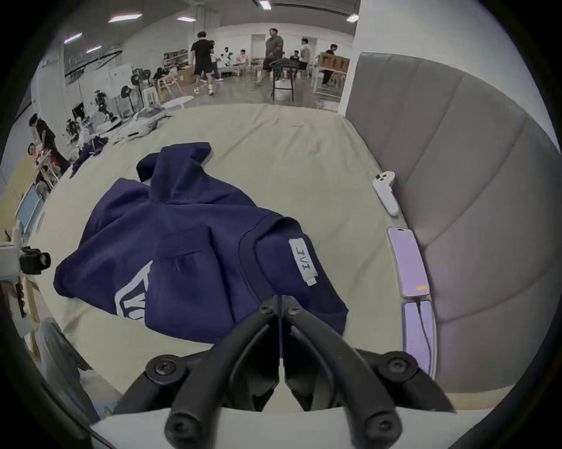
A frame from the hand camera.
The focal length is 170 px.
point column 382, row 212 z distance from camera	327 mm.
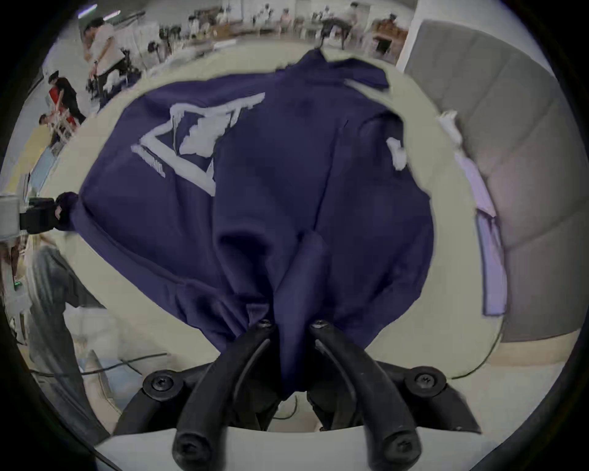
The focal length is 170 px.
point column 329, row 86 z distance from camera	166 mm.
